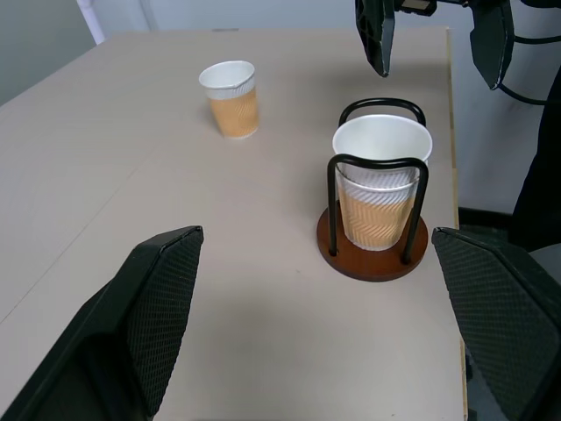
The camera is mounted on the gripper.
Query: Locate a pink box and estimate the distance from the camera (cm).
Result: There isn't a pink box in this view.
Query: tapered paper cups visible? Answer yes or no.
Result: yes
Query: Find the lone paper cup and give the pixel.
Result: (x=230, y=98)
